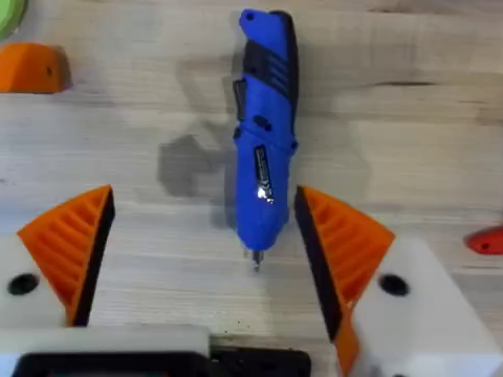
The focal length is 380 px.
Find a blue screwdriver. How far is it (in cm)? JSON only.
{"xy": [267, 85], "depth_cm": 30.9}
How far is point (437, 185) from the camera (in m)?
0.361
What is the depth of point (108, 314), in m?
0.406
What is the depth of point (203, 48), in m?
0.339
